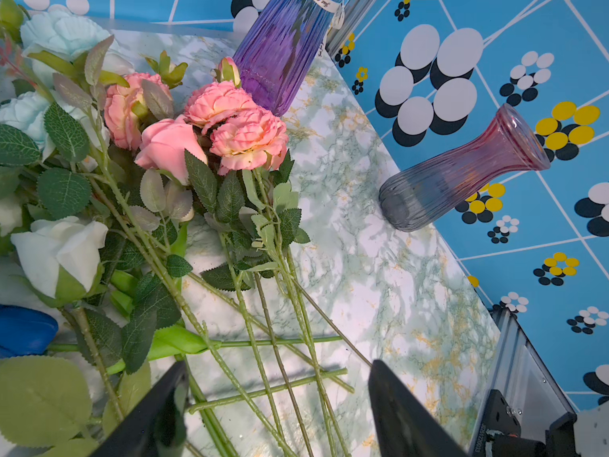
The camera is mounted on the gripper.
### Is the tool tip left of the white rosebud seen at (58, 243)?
no

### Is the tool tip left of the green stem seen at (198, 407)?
no

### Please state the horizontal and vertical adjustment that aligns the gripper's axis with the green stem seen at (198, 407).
left by 0.065m, down by 0.151m

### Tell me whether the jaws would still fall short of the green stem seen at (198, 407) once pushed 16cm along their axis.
no

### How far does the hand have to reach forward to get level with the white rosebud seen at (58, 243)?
0.096m

